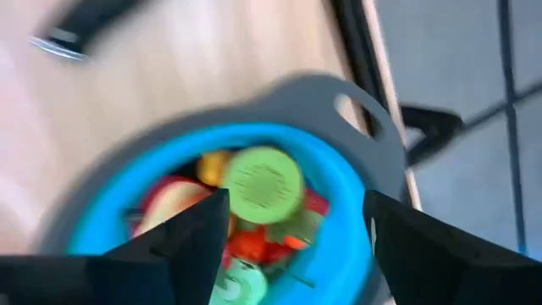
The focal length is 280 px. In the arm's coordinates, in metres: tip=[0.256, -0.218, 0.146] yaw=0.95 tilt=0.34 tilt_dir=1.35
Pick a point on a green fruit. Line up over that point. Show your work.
Green fruit: pixel (262, 184)
Where the gripper would land: (262, 166)
Offset right in the picture ≈ 0.000 m
Offset up in the picture ≈ -0.011 m
Picture right, in the arm's axes = (cos(yaw), sin(yaw)) = (cos(0.95), sin(0.95)) = (0.582, 0.813)
Picture up, in the arm's axes = (-sin(yaw), cos(yaw)) = (-0.813, 0.582)
Move = offset right · picture right + offset up · picture up = 0.000 · (0.582, 0.813) + (-0.011) · (-0.813, 0.582) = (0.009, -0.006) m
New position = tip + move = (0.256, -0.218) + (0.009, -0.006) = (0.265, -0.224) m
Distance to move = √(0.009² + (-0.006)²) = 0.011 m
Lined up already (within 0.02 m)? 0.011 < 0.02, so yes
